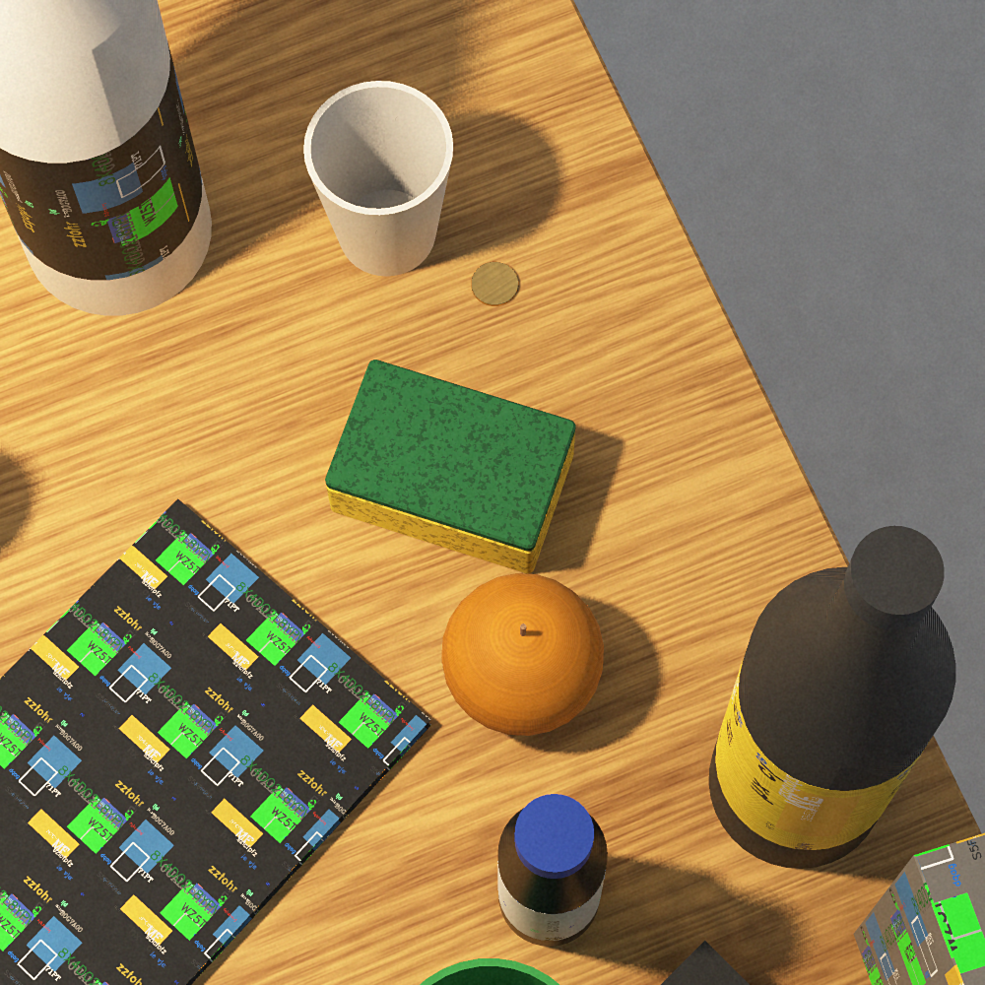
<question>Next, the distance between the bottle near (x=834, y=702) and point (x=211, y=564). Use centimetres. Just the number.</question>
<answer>34.2</answer>
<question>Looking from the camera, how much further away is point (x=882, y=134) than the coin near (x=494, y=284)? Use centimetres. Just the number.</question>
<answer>82.1</answer>
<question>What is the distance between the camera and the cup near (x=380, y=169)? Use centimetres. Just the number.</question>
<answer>117.2</answer>
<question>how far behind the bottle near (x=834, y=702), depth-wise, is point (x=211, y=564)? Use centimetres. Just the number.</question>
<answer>23.6</answer>
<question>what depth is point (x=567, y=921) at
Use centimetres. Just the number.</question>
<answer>102.0</answer>
